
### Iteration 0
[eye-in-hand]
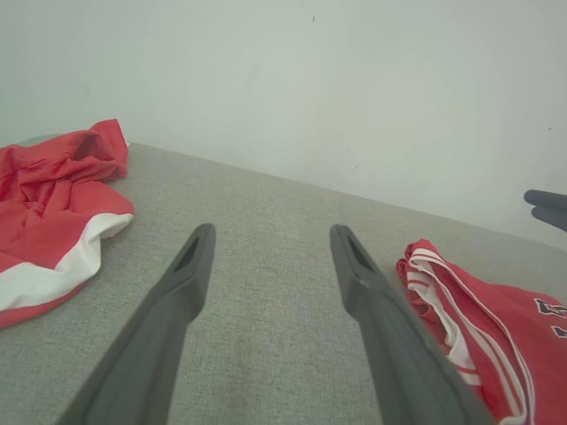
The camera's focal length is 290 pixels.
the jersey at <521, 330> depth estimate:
24.0 cm

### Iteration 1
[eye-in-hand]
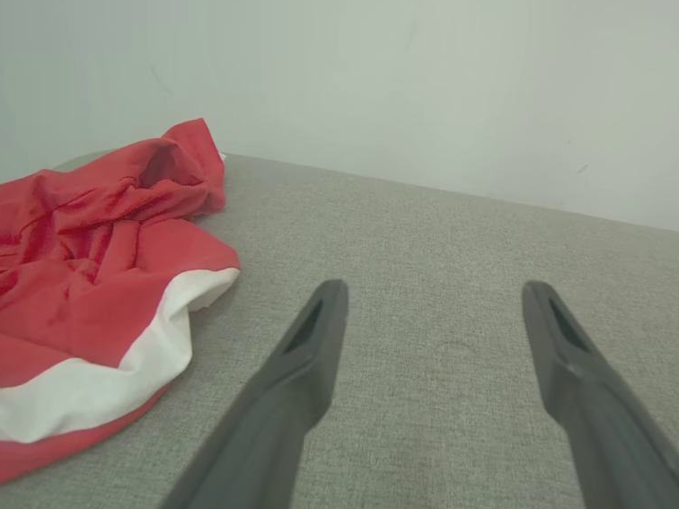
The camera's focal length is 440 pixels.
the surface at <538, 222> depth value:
38.0 cm
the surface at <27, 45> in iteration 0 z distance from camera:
50.4 cm
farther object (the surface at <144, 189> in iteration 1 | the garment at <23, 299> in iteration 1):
the surface at <144, 189> in iteration 1
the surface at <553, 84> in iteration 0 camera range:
60.1 cm
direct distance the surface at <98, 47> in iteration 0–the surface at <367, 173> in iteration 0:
60.6 cm
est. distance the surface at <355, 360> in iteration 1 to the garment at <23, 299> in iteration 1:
16.9 cm
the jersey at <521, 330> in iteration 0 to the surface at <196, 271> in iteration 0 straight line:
28.7 cm
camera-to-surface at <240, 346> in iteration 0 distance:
19.1 cm
